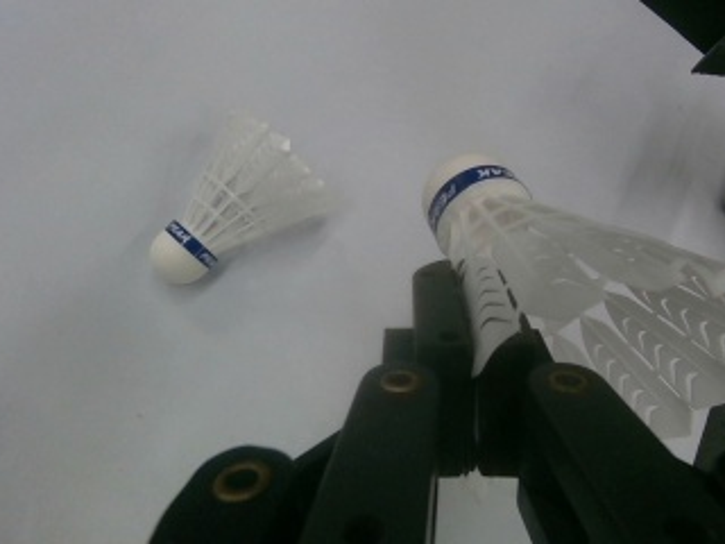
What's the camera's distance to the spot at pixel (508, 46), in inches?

13.8

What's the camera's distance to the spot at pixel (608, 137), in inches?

13.6

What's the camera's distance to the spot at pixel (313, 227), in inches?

10.4

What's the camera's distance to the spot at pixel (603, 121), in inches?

13.7

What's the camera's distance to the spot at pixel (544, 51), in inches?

14.1

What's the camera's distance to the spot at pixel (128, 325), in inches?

8.9

